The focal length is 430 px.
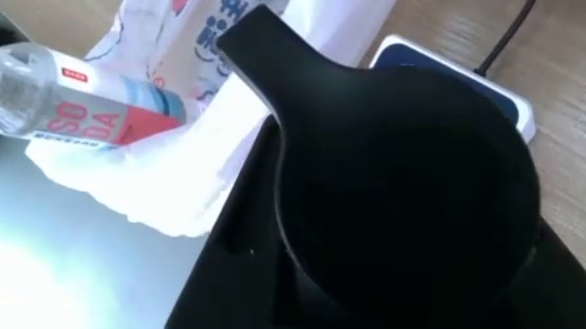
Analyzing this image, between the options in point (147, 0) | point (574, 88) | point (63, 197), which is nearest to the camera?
point (574, 88)

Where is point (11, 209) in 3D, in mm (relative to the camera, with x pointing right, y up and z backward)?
(-1165, -183, -1859)

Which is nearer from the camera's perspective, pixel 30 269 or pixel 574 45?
pixel 574 45

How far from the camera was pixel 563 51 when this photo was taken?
23.6 centimetres

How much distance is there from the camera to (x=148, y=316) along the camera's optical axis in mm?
1423

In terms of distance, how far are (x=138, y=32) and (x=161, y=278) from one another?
3.805 feet

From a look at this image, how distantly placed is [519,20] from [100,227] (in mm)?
1567

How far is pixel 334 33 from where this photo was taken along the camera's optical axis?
26.9 centimetres

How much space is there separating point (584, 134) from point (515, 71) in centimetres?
5.3

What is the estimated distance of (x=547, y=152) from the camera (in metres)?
0.237

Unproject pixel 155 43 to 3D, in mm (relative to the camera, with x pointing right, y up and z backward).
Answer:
(-121, 107, -383)

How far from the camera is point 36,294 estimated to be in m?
1.743

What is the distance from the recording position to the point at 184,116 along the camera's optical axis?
1.128ft

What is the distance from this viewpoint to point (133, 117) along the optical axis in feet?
0.996

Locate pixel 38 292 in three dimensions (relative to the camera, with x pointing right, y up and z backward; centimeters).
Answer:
(-97.4, -49.3, -173.3)

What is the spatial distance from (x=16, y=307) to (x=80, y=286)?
1.377 ft

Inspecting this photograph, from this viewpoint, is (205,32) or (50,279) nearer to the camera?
(205,32)

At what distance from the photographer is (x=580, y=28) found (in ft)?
0.761

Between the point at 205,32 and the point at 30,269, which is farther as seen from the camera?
the point at 30,269

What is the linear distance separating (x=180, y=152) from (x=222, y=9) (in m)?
0.158

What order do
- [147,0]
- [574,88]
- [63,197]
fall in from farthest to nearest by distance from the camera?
1. [63,197]
2. [147,0]
3. [574,88]

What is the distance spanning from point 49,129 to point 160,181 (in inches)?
2.85

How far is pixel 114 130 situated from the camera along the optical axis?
0.976ft
